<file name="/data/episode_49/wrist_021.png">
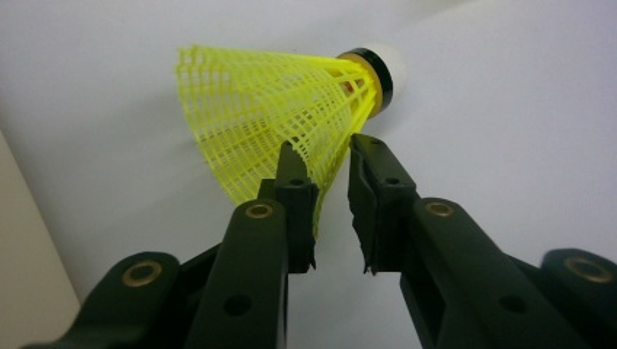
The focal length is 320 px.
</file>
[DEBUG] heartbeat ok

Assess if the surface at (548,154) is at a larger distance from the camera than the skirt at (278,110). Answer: yes
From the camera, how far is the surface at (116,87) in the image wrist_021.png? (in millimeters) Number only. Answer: 124
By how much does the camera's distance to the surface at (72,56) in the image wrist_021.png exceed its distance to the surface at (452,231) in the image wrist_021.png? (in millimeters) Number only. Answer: 57
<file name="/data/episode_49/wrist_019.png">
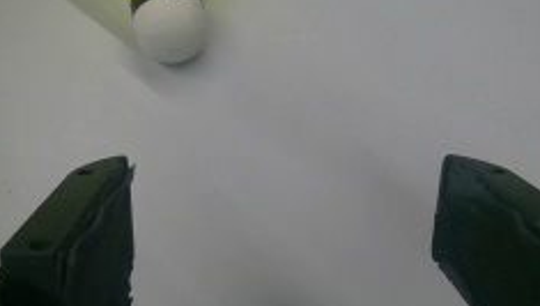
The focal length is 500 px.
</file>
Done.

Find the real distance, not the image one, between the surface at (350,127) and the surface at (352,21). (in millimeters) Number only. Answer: 50
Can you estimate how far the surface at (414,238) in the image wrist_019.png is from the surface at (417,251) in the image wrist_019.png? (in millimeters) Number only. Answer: 4
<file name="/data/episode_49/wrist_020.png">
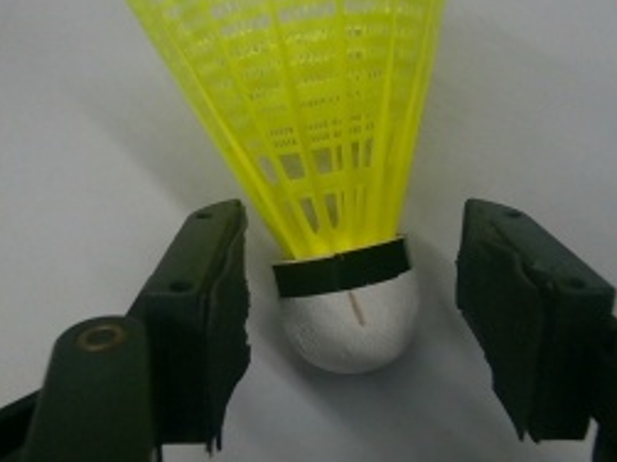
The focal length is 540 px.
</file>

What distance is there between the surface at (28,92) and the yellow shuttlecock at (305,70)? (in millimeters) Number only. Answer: 88
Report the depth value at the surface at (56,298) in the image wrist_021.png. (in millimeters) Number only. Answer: 107
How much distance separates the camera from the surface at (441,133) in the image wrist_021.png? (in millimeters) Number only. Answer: 141
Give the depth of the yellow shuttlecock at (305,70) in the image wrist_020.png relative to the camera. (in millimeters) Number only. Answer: 85
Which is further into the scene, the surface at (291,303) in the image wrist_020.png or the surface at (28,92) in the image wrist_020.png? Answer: surface at (28,92) in the image wrist_020.png
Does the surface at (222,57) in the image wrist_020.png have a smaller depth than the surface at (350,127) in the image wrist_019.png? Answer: yes
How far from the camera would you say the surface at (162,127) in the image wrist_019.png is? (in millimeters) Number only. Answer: 178
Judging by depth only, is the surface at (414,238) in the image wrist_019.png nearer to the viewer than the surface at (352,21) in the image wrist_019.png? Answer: yes
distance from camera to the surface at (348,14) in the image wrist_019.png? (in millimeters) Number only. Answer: 204
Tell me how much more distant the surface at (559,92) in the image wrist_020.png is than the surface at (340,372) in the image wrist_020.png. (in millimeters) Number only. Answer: 35
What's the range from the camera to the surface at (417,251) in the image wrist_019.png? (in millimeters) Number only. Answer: 155
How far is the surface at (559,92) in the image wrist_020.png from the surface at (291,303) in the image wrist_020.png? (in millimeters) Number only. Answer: 85
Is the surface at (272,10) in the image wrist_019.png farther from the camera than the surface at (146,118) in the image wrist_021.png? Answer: yes
